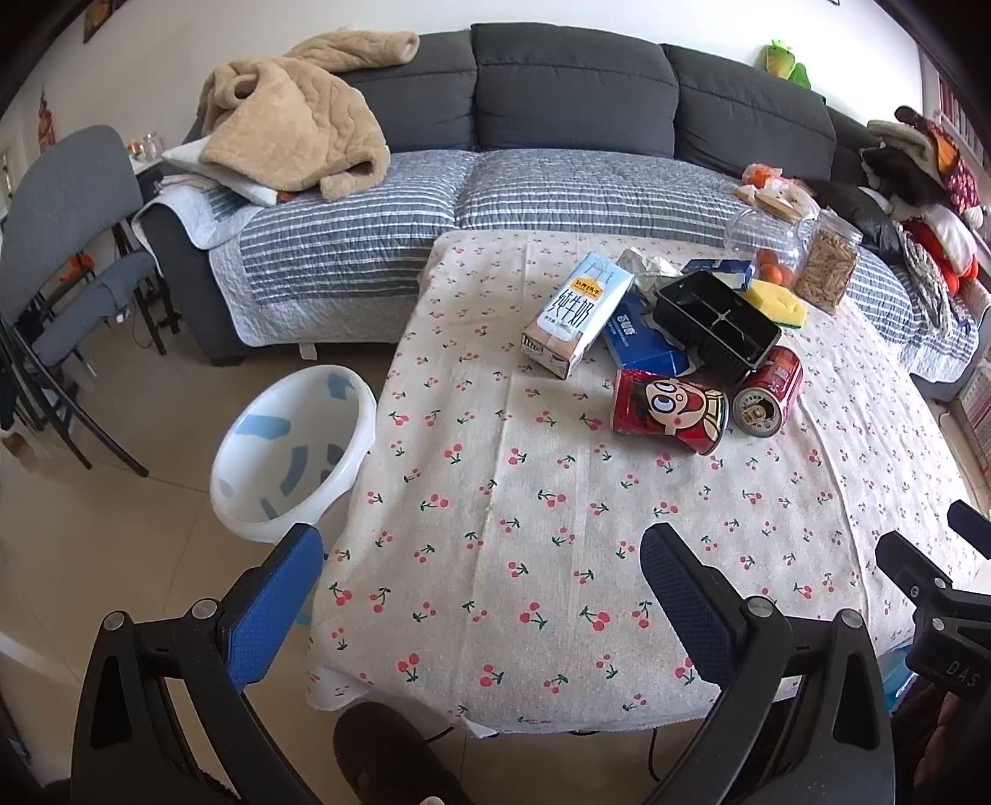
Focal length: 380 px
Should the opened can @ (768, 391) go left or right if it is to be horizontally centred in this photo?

left

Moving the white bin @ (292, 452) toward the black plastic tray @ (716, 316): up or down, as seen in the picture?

up

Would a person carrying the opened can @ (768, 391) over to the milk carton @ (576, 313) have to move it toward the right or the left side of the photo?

left

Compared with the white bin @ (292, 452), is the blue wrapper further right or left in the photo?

right

